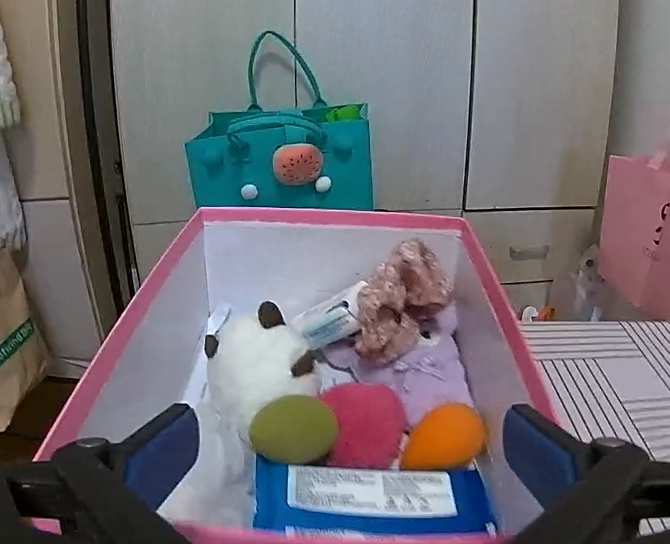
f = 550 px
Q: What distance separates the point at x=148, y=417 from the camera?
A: 30.1 cm
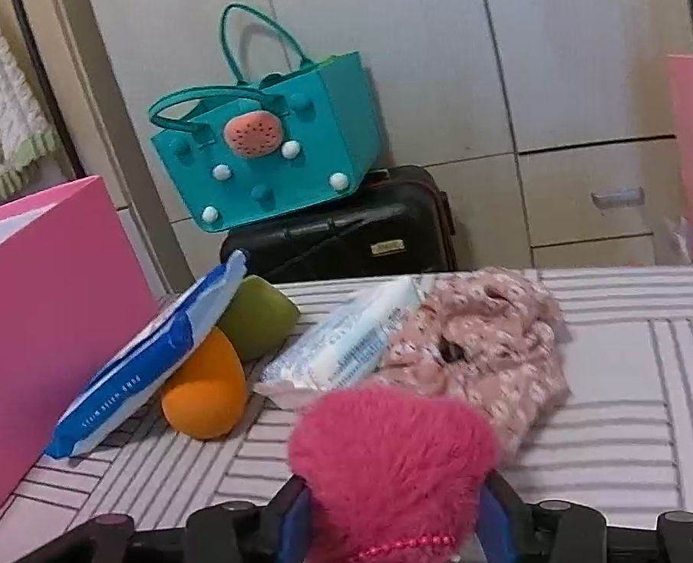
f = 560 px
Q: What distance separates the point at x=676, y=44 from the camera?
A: 80.2 cm
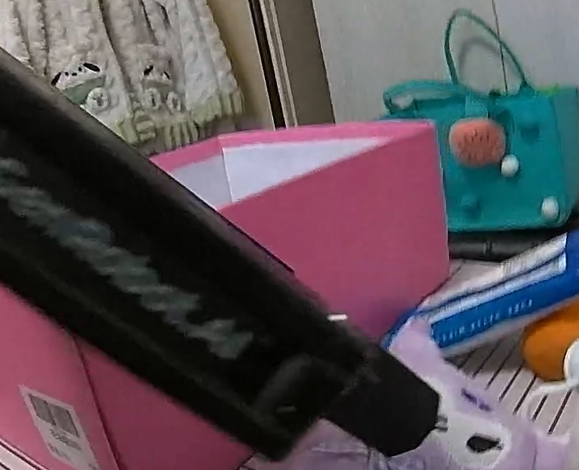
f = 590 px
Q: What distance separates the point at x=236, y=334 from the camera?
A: 7.1 cm
